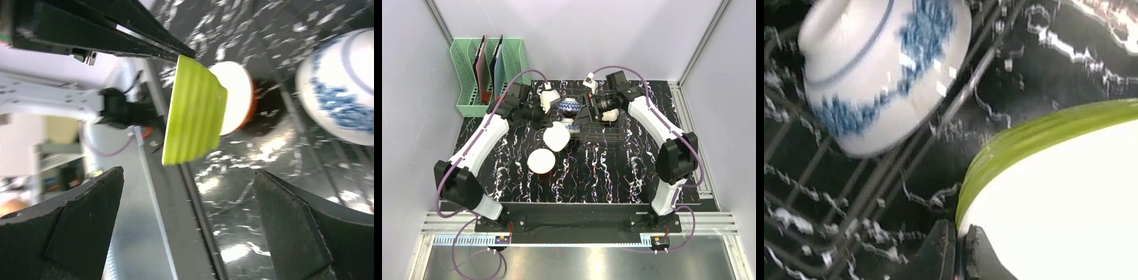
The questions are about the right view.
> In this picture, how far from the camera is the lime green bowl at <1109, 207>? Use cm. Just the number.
17.3
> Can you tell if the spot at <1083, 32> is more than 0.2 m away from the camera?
yes
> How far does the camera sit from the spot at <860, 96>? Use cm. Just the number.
24.6
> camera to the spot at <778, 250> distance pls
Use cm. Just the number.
34.0
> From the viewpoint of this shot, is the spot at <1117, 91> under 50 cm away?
yes
